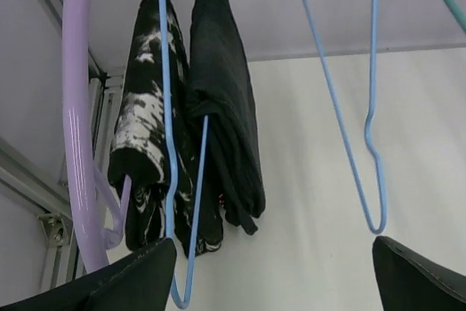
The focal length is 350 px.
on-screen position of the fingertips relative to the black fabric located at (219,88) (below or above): Below
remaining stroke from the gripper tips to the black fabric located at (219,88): 19.5 centimetres
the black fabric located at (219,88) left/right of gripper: Left
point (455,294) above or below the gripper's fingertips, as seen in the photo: Below
